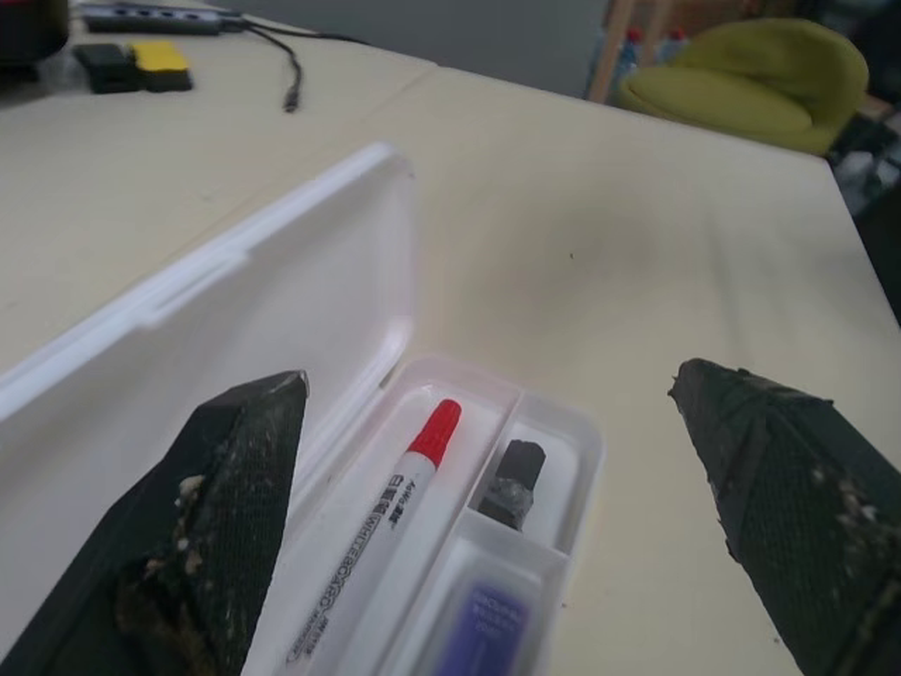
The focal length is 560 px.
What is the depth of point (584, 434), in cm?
24.0
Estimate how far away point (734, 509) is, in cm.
8.4
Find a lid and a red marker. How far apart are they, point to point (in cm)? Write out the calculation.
Lid: at (89, 435), depth ≈ 10.7 cm
Red marker: at (317, 651), depth ≈ 16.4 cm
Difference in the image plane ≈ 8.0 cm
Depth difference = 16.4 - 10.7 = 5.7 cm
Distance = √(difference in the image plane² + depth difference²) = √(8.0² + 5.7²) = 9.8 cm
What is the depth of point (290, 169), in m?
0.382
